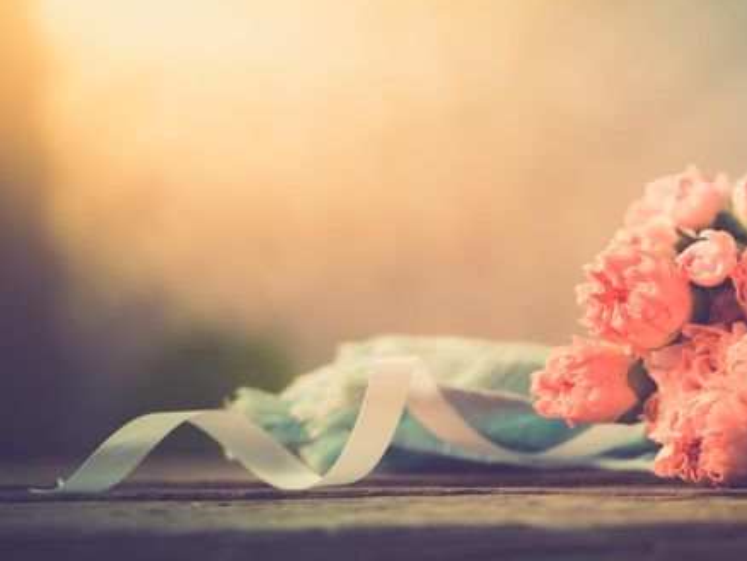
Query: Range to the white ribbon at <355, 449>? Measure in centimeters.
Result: 61.4 cm
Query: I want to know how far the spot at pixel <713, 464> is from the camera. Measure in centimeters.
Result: 54.6 cm
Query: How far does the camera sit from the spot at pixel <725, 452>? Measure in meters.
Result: 0.546 m
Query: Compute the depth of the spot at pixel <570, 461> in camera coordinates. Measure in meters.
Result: 0.726 m
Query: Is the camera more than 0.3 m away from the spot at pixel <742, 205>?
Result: yep
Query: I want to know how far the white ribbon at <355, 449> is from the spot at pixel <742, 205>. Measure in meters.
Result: 0.175 m
